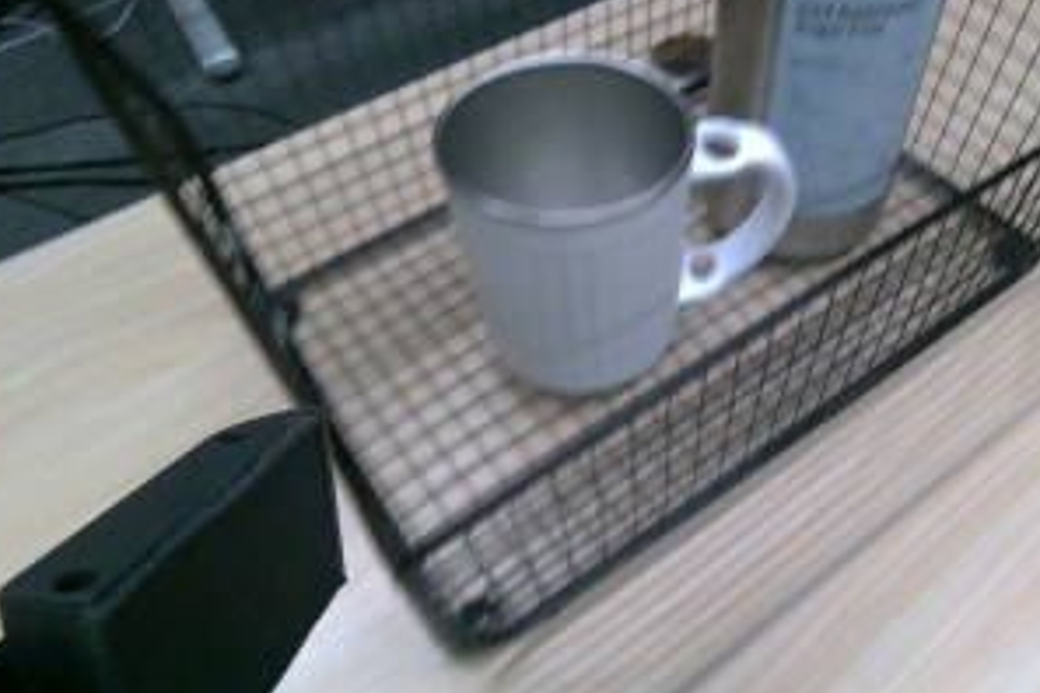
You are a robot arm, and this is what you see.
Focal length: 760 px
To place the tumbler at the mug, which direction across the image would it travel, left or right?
left
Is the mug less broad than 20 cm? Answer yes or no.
yes
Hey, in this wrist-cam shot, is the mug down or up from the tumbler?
down
